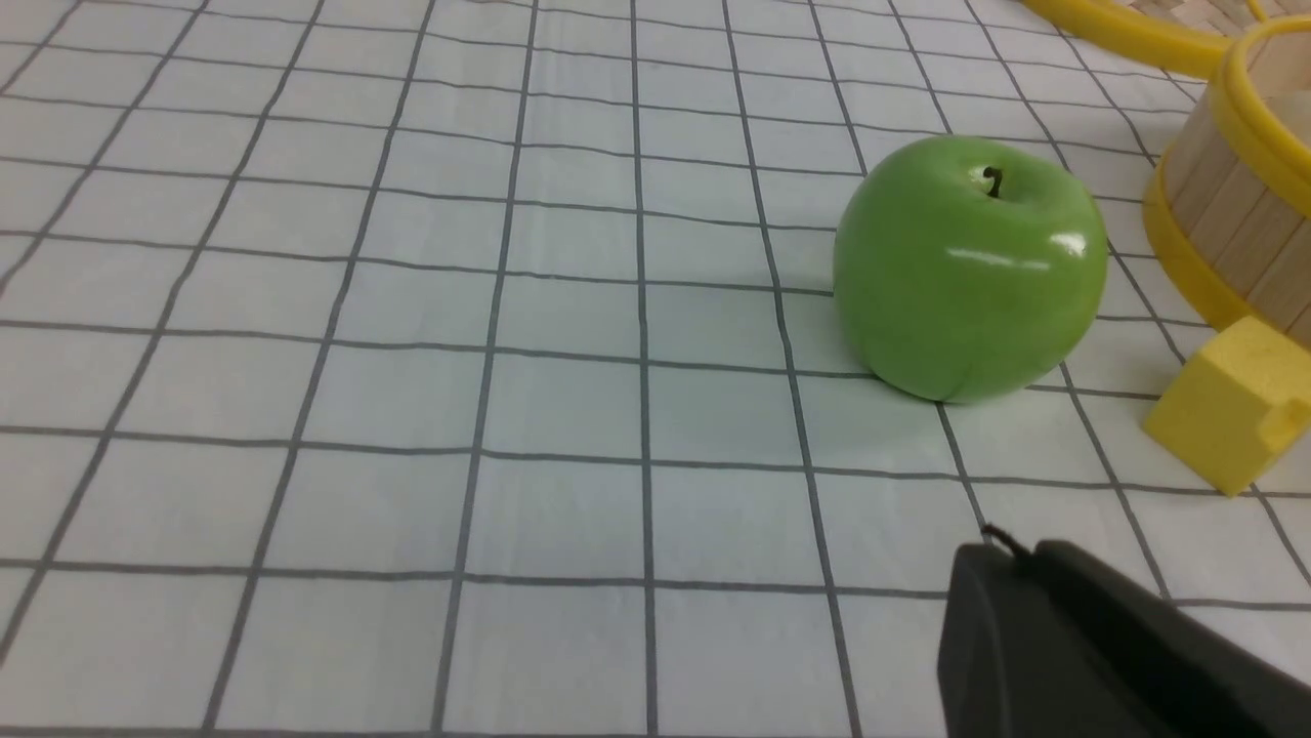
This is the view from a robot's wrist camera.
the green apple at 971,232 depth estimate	25 cm
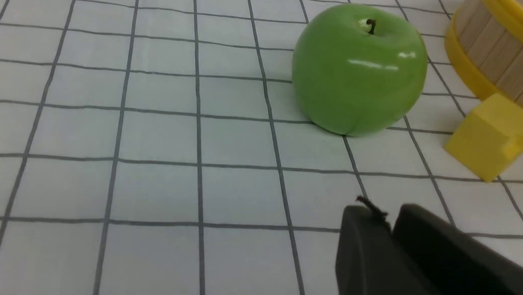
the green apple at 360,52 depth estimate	25 cm
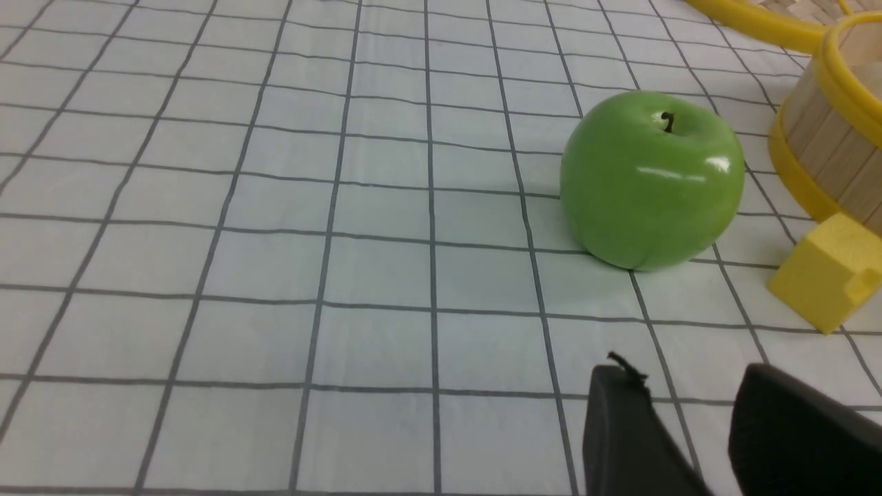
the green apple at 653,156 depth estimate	25 cm
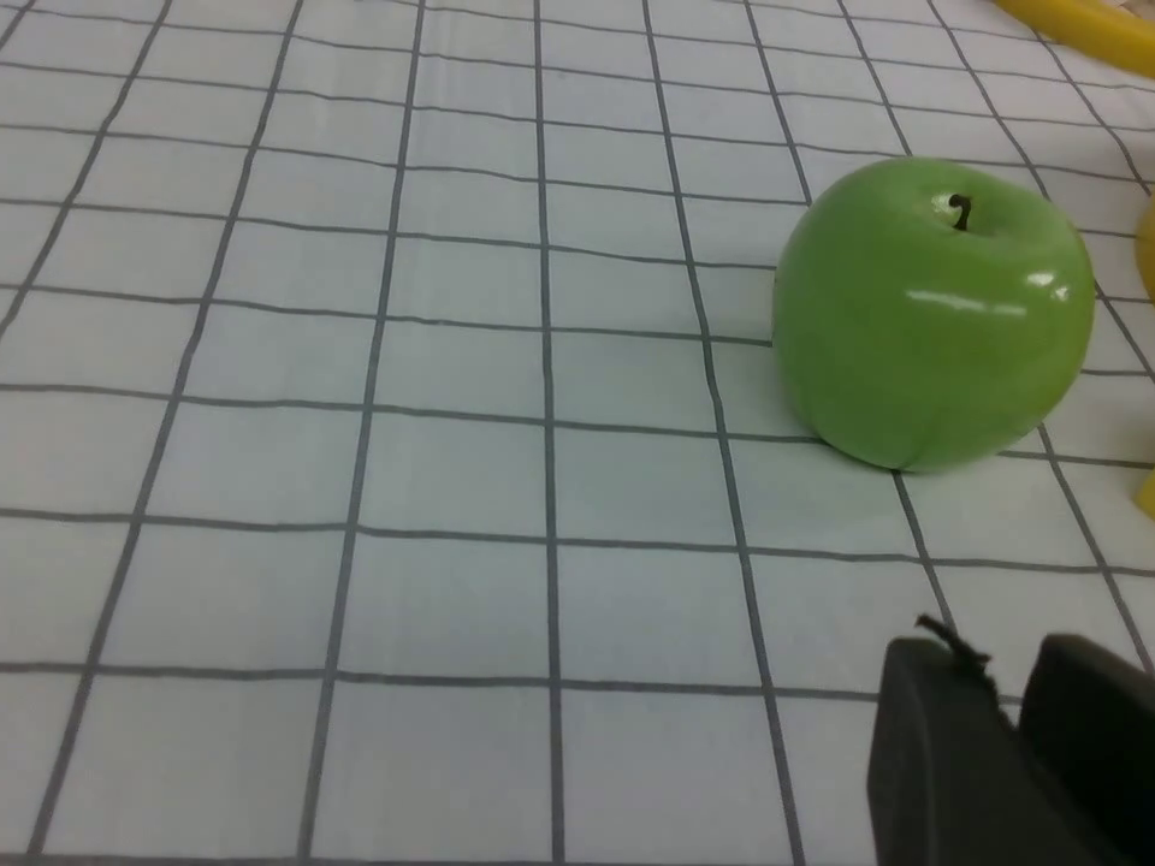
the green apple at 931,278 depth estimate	25 cm
